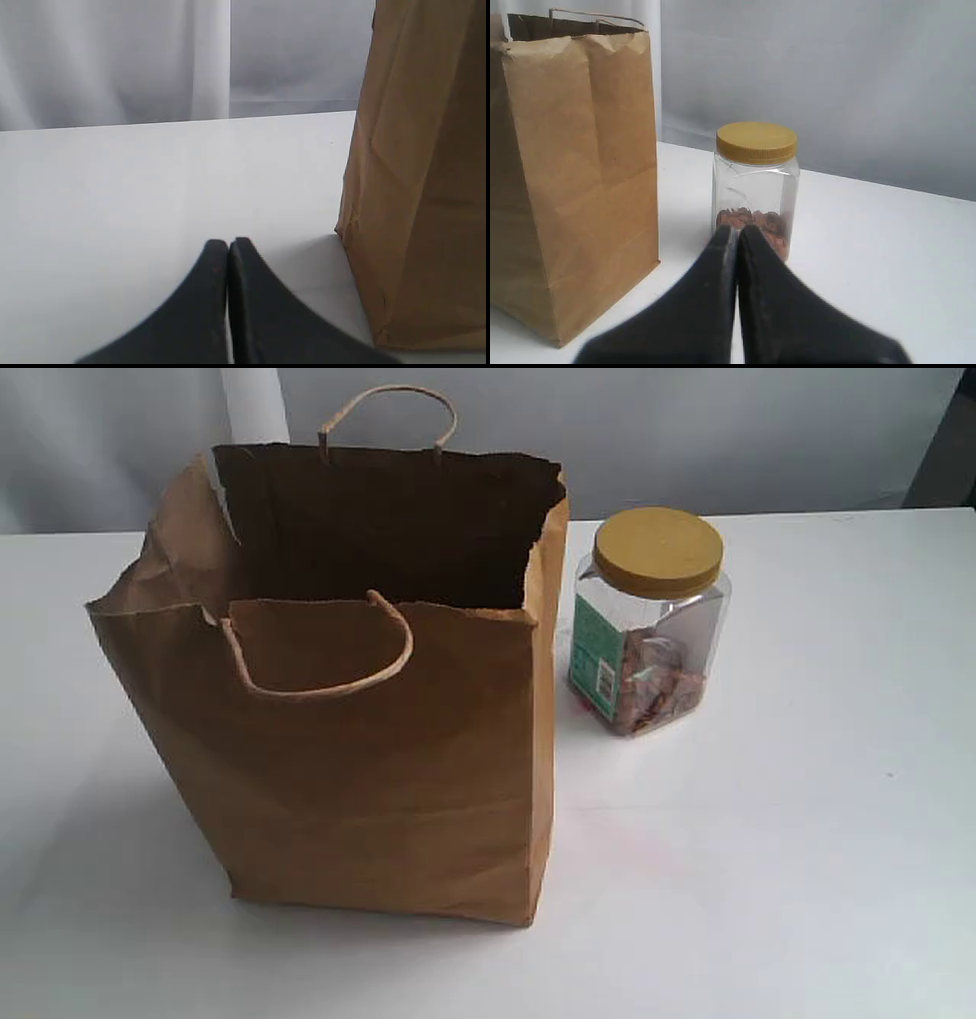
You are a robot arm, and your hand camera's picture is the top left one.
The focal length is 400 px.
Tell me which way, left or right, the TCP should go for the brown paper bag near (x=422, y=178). Right.
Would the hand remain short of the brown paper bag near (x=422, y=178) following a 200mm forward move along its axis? No.
